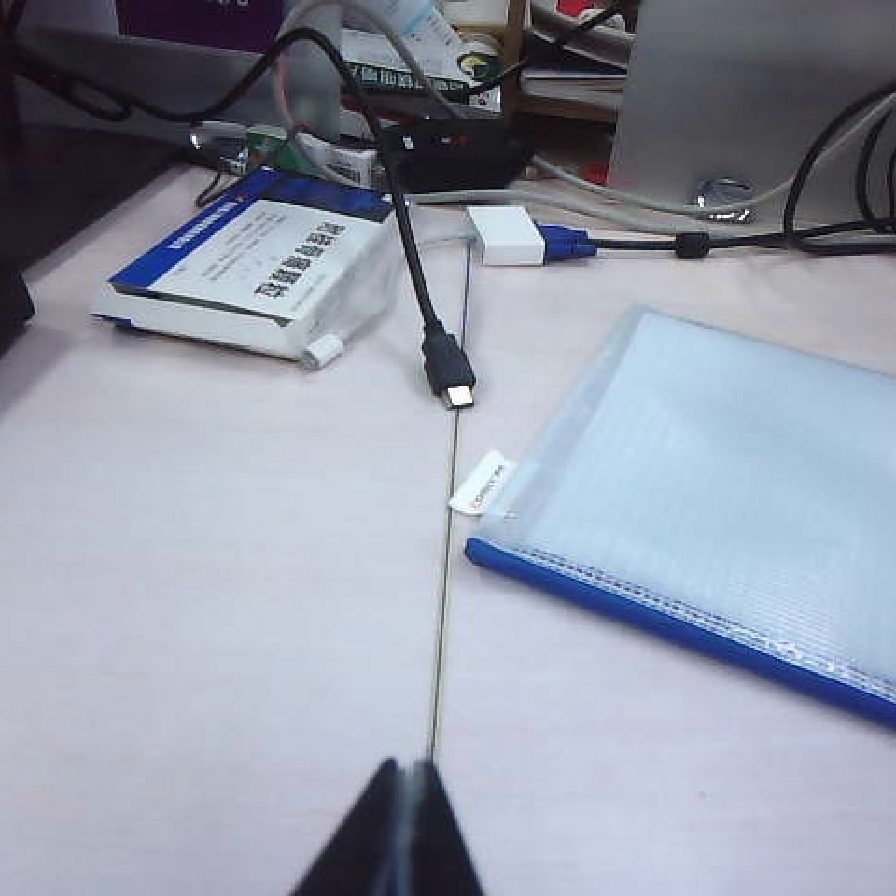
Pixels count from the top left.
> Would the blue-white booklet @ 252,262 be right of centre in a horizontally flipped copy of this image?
Yes.
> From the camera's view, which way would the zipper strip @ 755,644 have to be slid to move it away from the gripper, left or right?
Right.
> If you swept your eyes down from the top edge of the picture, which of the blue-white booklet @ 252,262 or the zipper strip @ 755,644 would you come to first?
The blue-white booklet.
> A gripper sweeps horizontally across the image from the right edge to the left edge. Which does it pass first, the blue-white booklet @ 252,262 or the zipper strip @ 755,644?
The zipper strip.
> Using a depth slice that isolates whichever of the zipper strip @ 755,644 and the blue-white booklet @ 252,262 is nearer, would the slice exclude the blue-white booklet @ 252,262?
Yes.
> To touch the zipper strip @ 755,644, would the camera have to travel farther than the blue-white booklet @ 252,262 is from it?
No.
